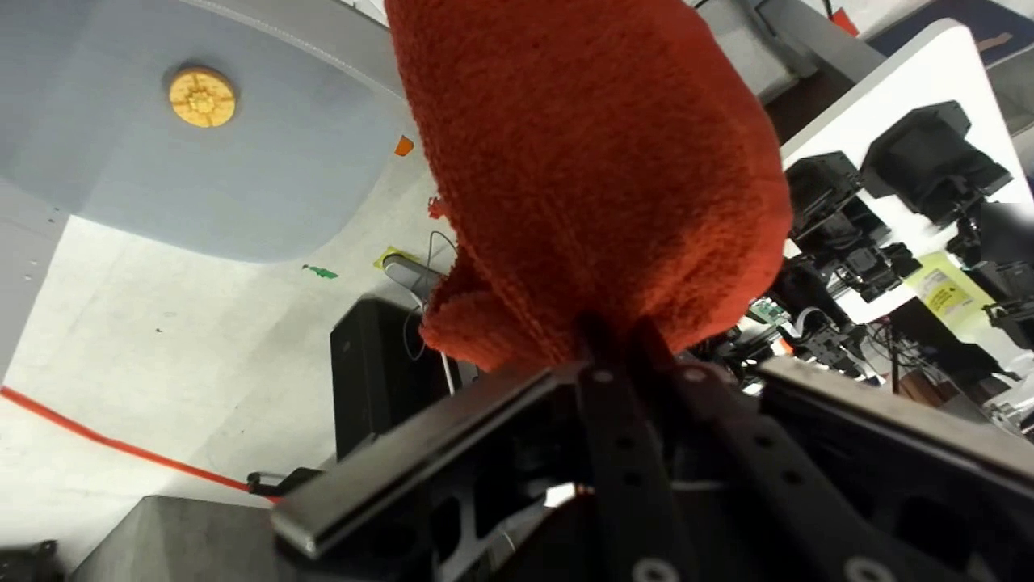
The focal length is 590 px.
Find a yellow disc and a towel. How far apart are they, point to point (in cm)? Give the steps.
Yellow disc: pixel (203, 98), depth ~ 72.4 cm
Towel: pixel (582, 137), depth ~ 17.0 cm
Offset across the image ~ 44.4 cm
Depth offset = 72.4 - 17.0 = 55.4 cm
Total distance = sqrt(offset across the image**2 + depth offset**2) = sqrt(44.4**2 + 55.4**2) = 71.0 cm
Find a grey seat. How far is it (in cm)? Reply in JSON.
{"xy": [266, 162], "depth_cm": 81.2}
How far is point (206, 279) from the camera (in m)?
1.492
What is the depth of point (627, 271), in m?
0.163
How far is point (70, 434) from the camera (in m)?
1.776
